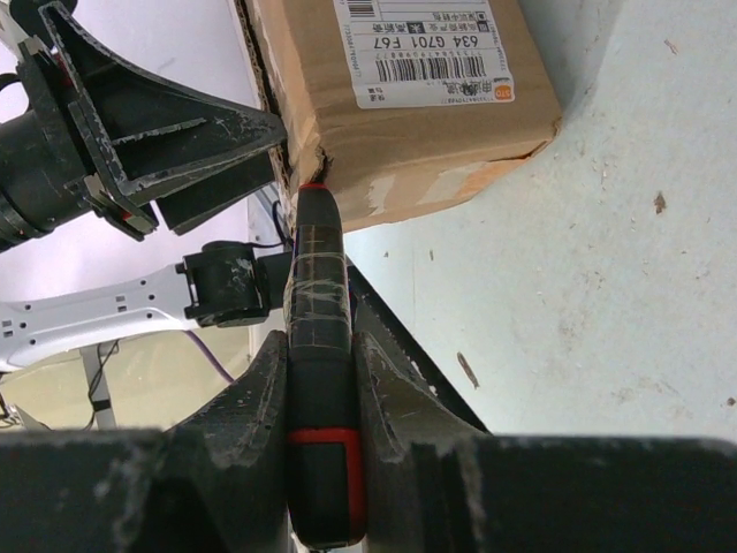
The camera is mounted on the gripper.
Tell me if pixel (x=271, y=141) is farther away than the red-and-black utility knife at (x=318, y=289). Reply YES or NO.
YES.
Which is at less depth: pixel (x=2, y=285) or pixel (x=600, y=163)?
Pixel (x=600, y=163).
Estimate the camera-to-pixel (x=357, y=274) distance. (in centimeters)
49.6 cm.
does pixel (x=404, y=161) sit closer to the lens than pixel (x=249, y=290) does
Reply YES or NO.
YES.
